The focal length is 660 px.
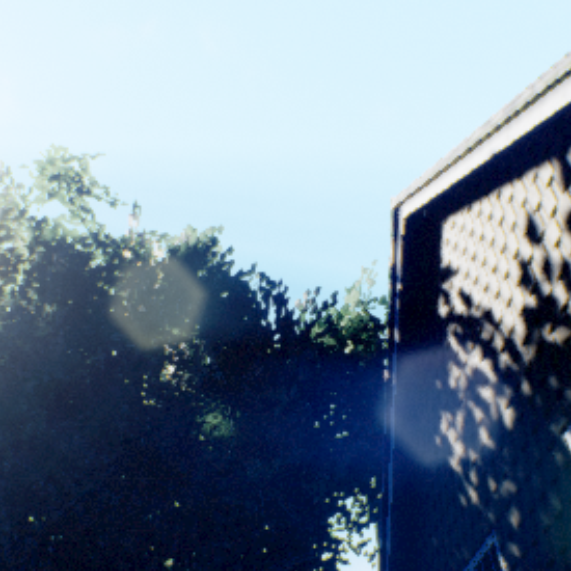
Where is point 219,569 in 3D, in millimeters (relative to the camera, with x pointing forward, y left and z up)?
(26002, 2685, -11623)

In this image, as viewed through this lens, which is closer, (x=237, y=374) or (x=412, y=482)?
(x=412, y=482)

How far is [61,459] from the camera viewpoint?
24.6 m

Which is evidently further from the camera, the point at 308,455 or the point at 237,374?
the point at 237,374

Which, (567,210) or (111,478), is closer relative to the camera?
(567,210)

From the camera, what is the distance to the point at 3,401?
25.4 metres

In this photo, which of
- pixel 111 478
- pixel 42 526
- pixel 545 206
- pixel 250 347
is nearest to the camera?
pixel 545 206

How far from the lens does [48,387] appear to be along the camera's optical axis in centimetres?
2464

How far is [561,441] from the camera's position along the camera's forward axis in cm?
636

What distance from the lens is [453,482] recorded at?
9.05 metres

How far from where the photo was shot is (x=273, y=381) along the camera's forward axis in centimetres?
2688

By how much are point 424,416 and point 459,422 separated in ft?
4.70

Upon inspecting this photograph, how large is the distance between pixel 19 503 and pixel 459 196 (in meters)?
22.0

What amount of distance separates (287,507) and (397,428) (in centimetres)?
1927

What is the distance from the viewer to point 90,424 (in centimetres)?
2243

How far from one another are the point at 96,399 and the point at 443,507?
627 inches

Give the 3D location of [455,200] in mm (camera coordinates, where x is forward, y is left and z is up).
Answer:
(9190, -2316, 1113)

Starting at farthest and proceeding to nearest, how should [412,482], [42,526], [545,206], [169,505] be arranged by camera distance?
[169,505], [42,526], [412,482], [545,206]

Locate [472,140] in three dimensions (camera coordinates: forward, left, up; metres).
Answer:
(7.44, -2.04, 1.55)

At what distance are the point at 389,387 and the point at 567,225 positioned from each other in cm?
488

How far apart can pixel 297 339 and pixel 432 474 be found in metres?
16.3

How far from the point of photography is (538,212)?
6948mm

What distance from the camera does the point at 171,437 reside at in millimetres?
23685
